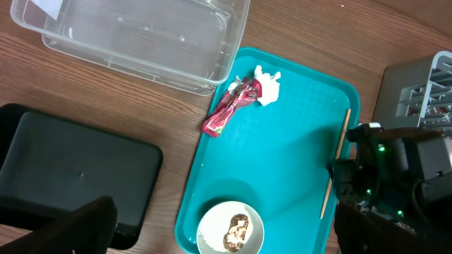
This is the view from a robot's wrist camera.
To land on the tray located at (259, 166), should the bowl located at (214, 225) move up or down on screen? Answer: up
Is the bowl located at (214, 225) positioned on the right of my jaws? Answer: no
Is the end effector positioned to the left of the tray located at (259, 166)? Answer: yes
